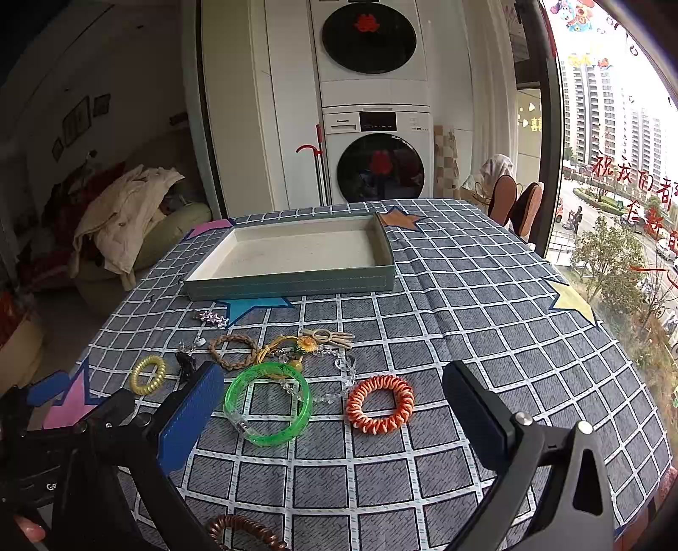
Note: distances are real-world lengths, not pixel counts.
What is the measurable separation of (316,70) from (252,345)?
1458 mm

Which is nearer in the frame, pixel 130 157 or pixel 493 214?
pixel 493 214

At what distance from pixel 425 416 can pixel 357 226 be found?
381 mm

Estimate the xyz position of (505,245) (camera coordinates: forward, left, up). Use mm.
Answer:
(398, -319, 81)

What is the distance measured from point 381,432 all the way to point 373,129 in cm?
141.7

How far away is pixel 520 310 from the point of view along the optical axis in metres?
0.262

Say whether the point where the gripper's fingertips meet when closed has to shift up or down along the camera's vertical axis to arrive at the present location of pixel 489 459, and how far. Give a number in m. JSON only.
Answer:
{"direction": "down", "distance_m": 0.018}

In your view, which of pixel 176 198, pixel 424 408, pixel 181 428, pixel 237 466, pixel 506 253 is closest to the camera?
pixel 181 428

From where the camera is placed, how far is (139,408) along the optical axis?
19.3cm

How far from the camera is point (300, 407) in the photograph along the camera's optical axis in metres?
0.202

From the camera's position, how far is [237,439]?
0.176 meters

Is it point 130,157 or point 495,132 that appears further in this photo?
point 130,157

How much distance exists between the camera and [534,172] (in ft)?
4.231

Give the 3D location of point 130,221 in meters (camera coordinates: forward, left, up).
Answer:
(0.913, 0.930, 0.313)

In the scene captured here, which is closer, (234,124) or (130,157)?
(234,124)

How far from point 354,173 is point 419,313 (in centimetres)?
125.3

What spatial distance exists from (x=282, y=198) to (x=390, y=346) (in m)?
1.316

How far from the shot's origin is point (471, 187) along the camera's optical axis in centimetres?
100.0

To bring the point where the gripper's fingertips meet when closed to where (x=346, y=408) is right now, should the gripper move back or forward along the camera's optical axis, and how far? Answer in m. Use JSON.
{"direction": "forward", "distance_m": 0.060}

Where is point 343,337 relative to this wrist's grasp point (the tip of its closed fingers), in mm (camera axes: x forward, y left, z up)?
(132, -11, -12)

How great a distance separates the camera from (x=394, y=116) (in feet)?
3.741

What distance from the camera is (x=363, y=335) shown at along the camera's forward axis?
26.4cm

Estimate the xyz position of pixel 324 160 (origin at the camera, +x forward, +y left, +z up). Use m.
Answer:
(1.304, 0.038, 0.702)

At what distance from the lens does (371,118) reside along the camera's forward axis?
1162mm

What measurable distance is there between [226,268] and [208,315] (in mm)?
134

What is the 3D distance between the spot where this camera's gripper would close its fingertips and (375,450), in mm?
92

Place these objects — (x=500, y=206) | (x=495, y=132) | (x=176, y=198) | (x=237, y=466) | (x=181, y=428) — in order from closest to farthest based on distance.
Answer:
(x=181, y=428) < (x=237, y=466) < (x=500, y=206) < (x=495, y=132) < (x=176, y=198)
